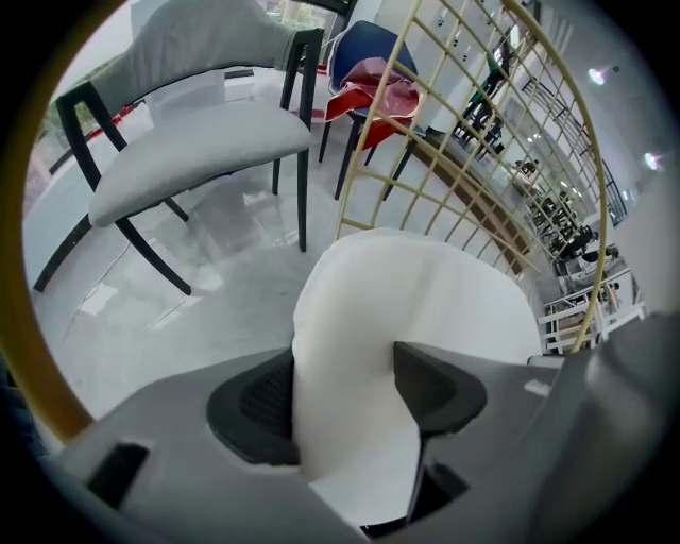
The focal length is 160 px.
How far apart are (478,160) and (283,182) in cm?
231.6

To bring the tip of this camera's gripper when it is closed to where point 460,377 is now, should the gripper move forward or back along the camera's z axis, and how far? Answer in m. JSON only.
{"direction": "back", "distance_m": 0.062}

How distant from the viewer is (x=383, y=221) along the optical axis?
820 millimetres

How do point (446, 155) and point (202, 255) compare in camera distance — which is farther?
point (446, 155)

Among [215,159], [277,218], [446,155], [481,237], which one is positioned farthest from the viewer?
[446,155]

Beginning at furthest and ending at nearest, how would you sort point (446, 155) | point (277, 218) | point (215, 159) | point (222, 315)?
point (446, 155) > point (277, 218) > point (222, 315) > point (215, 159)

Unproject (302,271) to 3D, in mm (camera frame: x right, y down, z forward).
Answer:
(-154, 2, 584)

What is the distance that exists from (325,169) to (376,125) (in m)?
0.465

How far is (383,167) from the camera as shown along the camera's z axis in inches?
41.17

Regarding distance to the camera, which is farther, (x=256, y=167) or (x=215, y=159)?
(x=256, y=167)

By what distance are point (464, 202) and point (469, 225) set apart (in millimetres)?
331

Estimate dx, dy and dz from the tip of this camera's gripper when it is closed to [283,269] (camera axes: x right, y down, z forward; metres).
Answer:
(-0.230, -0.059, 0.456)

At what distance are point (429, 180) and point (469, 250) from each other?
70.8cm

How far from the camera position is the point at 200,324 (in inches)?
16.11

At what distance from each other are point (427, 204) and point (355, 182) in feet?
1.786

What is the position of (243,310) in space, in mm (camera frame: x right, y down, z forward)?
(-331, 132, 474)

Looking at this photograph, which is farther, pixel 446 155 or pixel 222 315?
pixel 446 155

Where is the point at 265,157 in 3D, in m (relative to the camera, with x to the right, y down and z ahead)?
(-0.114, -0.164, 0.191)

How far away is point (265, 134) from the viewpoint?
0.189m

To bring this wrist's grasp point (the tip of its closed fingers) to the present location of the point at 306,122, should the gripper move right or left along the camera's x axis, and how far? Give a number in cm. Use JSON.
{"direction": "left", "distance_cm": 8.8}

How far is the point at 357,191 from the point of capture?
852mm

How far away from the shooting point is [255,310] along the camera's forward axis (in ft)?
1.594

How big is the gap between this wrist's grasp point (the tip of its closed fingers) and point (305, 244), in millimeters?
522

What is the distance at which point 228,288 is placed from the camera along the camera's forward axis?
0.483 metres

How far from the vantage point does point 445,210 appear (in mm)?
1070

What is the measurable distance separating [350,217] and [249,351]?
69.4 cm

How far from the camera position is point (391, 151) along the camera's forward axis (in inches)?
47.84
